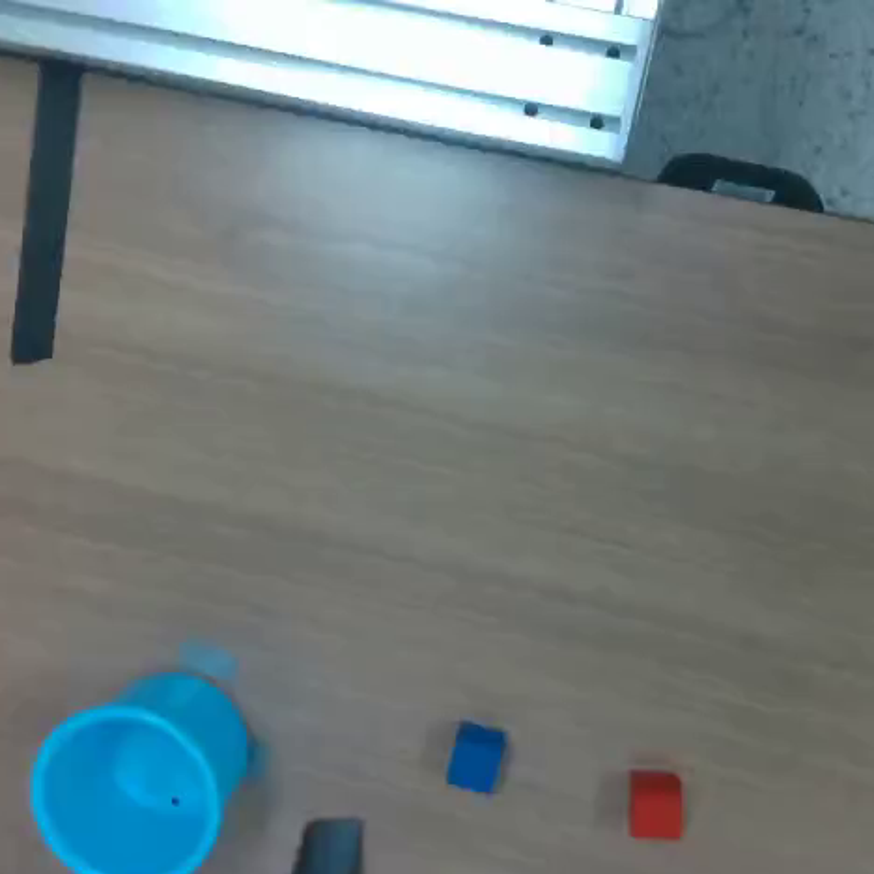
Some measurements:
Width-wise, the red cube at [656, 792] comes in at 1.0 inches.
